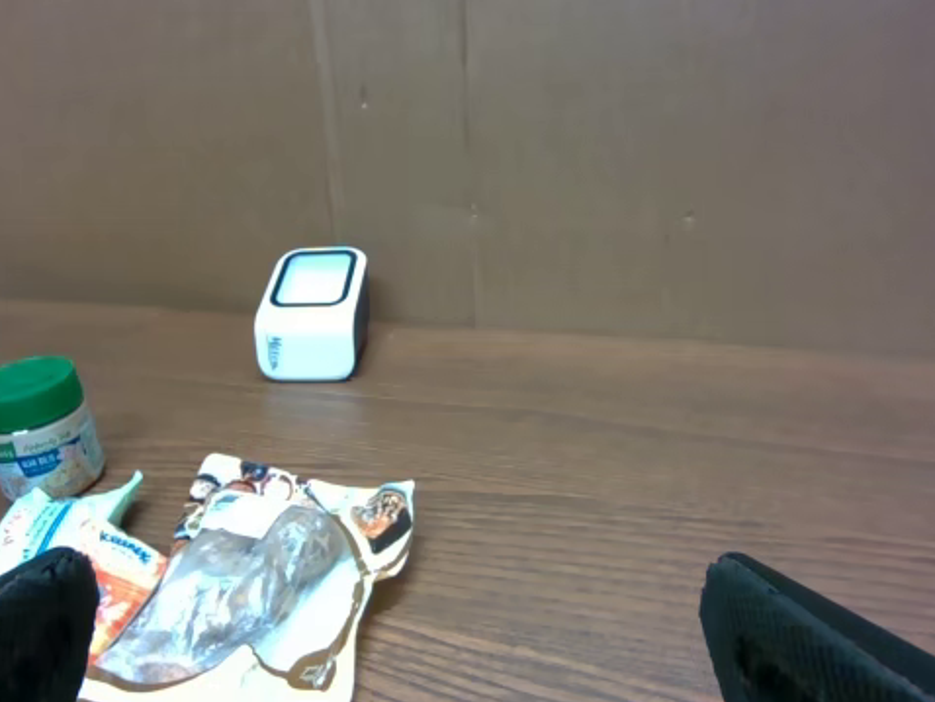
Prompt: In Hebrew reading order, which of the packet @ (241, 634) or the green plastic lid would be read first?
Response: the packet

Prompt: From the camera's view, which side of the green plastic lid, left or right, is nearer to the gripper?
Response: right

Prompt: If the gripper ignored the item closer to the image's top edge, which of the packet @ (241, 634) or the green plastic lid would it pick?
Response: the packet

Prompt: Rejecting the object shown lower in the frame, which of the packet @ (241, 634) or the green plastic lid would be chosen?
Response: the green plastic lid

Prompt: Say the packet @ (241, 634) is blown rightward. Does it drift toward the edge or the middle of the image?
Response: the middle

